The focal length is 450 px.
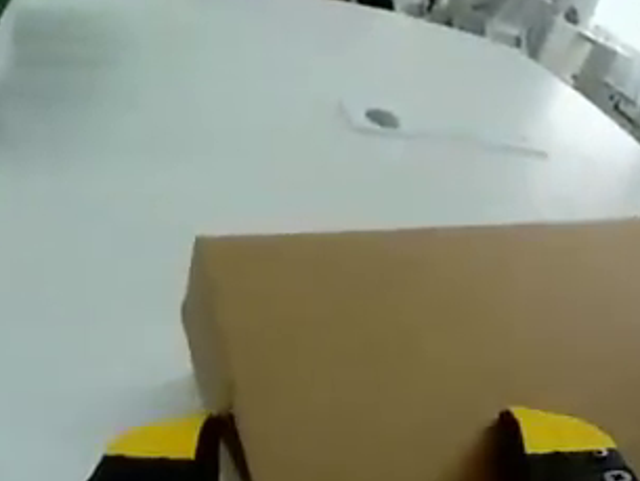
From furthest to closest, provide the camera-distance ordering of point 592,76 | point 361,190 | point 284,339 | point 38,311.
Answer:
point 592,76
point 361,190
point 38,311
point 284,339

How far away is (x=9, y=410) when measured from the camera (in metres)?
0.16

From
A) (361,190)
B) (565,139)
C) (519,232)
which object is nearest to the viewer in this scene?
(519,232)

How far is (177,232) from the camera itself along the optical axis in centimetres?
27.4

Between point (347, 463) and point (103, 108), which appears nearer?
point (347, 463)

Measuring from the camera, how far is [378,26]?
2.630 ft

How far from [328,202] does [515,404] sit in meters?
0.24

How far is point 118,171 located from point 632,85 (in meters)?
5.00

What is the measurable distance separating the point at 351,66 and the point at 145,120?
32.0 centimetres

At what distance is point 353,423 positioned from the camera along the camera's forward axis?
104 millimetres

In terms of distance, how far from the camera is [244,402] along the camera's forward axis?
0.10m

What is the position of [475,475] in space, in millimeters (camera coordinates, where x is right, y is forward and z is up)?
(39, 99, -62)

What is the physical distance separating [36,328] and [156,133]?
7.99 inches

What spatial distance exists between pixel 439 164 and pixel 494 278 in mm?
290

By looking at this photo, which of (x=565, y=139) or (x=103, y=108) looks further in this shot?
(x=565, y=139)

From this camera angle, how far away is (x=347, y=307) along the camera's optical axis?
13.0cm

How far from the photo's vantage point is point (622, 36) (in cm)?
390.8

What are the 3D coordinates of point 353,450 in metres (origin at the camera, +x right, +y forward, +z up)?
(0.007, 0.099, -0.051)

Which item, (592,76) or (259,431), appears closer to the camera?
(259,431)

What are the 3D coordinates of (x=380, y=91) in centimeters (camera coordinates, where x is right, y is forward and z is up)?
(7.5, 53.1, 18.7)

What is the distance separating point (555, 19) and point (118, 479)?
152.19 inches

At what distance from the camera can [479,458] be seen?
4.06 inches

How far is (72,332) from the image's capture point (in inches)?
7.99
